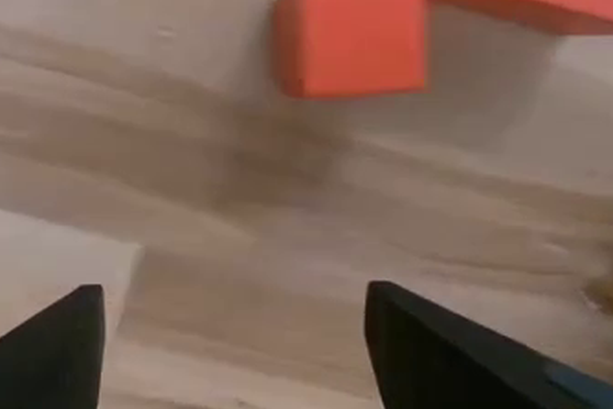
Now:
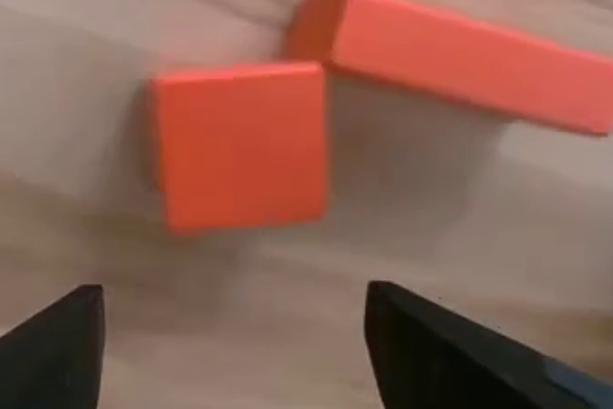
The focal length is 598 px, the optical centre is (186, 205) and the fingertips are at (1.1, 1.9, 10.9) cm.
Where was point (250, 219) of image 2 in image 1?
[364, 90]
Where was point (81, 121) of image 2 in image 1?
[226, 29]
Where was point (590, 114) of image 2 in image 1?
out of view
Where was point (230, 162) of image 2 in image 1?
[353, 42]
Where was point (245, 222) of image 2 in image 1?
[360, 93]
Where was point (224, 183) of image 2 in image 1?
[348, 58]
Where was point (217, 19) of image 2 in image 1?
out of view
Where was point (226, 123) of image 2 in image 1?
[352, 13]
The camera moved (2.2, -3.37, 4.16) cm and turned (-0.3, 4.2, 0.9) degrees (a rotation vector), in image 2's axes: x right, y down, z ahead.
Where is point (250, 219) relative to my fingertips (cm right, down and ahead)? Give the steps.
Same point in image 1: (364, 90)
Lens distortion: small
Without the rotation = (364, 90) rotated by (0.3, -4.2, -0.9) degrees = (316, 87)
Parallax in y = 87 - 219 = -132 px
Pixels from centre = 87 - 205 = -118 px
Depth = (focal length * move down - pixels from centre * move ahead) / parallax = (598 * (-3.37) - (-118) * 4.16) / (-132) = (-2015.26 - (-490.88)) / (-132) = -1524.38 / (-132) = 11.5 cm
Right of the camera = (x - centre x) * depth / focal length = (250 - 186) * 11.5 / 598 = 1.2 cm
Down from the camera = (y - centre y) * depth / focal length = (219 - 205) * 11.5 / 598 = 0.3 cm
From the fingertips = (right, down, depth) - fingertips = (1.2, 0.3, 11.5) - (1.1, 1.9, 10.9) = (0.1, -1.6, 0.6) cm
Is that point where the fingertips would close? maybe
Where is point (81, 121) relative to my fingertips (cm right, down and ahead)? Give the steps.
Same point in image 1: (226, 29)
Lens distortion: small
Without the rotation = (226, 29) rotated by (0.3, -4.2, -0.9) degrees = (179, 26)
Parallax in x = 179 - 81 = 98 px
Pixels from centre = 179 - 186 = -7 px
Depth = (focal length * move right - pixels from centre * move ahead) / parallax = (598 * 2.2 - (-7) * 4.16) / 98 = (1315.6 - (-29.12)) / 98 = 1344.72 / 98 = 13.7 cm
Right of the camera = (x - centre x) * depth / focal length = (81 - 186) * 13.7 / 598 = -2.4 cm
Down from the camera = (y - centre y) * depth / focal length = (121 - 205) * 13.7 / 598 = -1.9 cm
From the fingertips = (right, down, depth) - fingertips = (-2.4, -1.9, 13.7) - (1.1, 1.9, 10.9) = (-3.5, -3.8, 2.8) cm
Is that point where the fingertips would close? no
